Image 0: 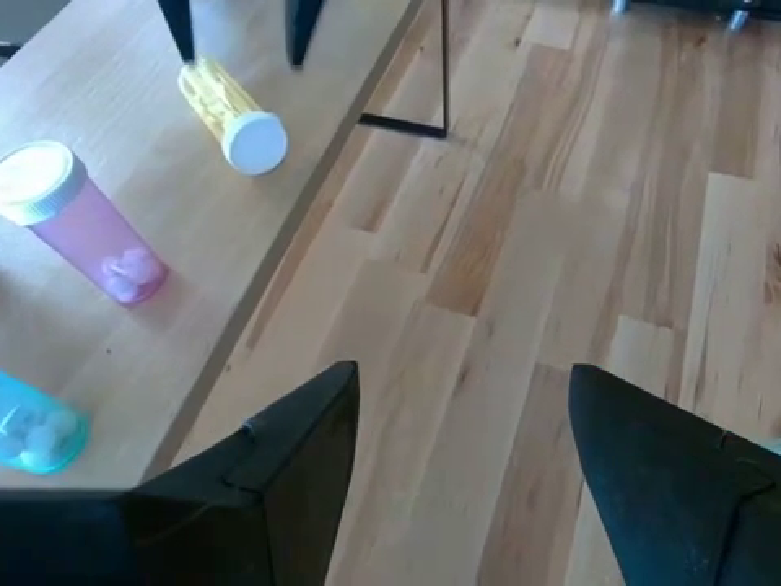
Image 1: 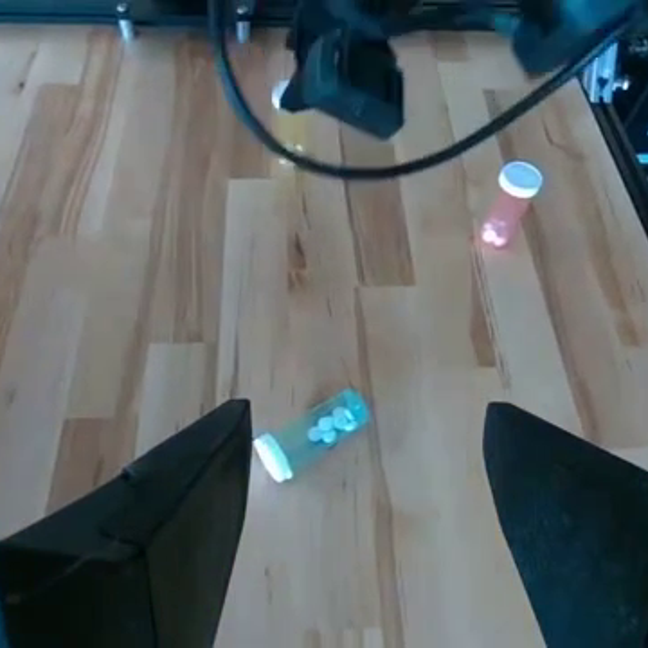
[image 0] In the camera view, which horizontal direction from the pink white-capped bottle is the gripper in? right
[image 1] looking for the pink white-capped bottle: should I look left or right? right
